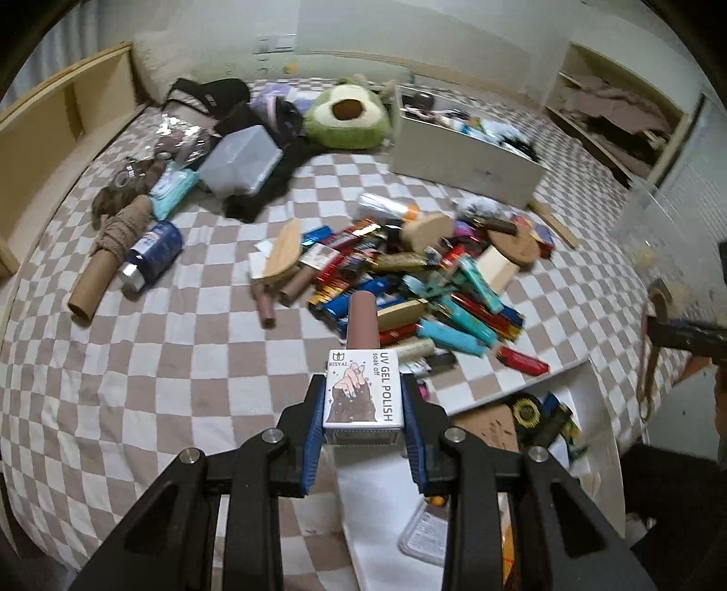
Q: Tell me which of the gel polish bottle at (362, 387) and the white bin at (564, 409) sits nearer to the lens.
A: gel polish bottle
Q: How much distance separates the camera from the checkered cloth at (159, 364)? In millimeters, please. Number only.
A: 223
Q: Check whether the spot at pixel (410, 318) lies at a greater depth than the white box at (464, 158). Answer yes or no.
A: no
